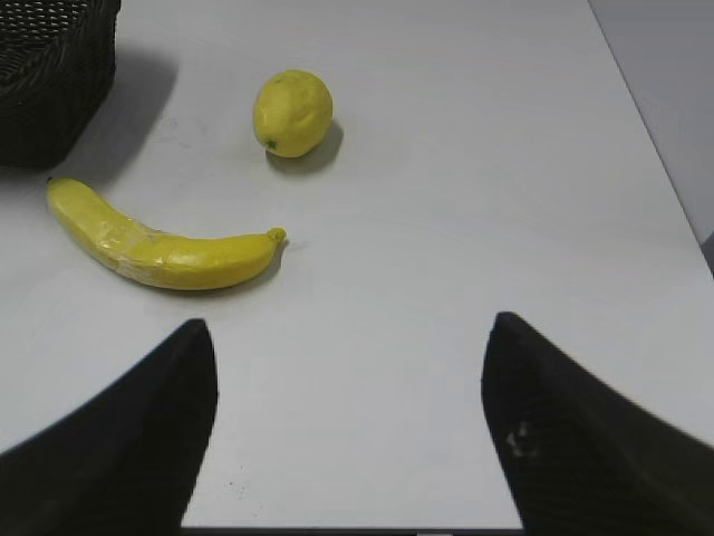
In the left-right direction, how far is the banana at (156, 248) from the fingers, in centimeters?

13 cm to the left

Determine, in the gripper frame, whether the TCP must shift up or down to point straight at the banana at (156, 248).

down

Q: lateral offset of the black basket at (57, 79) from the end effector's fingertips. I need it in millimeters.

205 mm to the left

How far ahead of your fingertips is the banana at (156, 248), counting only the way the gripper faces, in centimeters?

24 cm

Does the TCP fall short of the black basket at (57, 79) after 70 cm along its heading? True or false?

false

